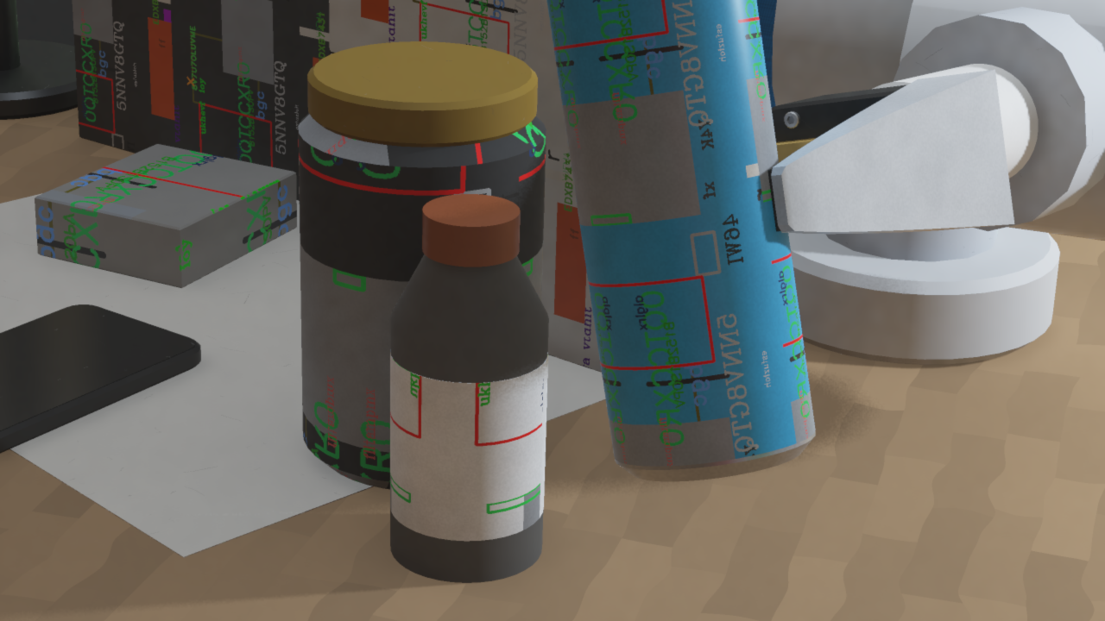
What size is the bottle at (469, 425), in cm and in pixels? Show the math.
Actual span ≈ 12.3 cm
Edges: (469, 194), (469, 582)
Span in the image = 582 - 194 = 388 px
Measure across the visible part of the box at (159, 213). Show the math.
Actual span ≈ 10.0 cm
Edges: (48, 191), (277, 238)
Span in the image = √((277 - 48)² + (238 - 191)²) = 234 px
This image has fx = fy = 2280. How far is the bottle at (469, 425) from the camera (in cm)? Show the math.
Depth = focal length × actual span / span in the image = 2280 × 12.3 / 388 = 72.3 cm
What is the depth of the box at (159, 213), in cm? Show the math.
Depth = focal length × actual span / span in the image = 2280 × 10.0 / 234 = 97.4 cm
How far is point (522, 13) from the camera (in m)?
0.85
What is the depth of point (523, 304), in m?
0.70
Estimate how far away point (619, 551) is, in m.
0.74
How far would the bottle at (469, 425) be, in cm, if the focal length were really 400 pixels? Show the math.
Depth = focal length × actual span / span in the image = 400 × 12.3 / 388 = 12.7 cm
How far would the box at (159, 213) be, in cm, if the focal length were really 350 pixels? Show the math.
Depth = focal length × actual span / span in the image = 350 × 10.0 / 234 = 15.0 cm
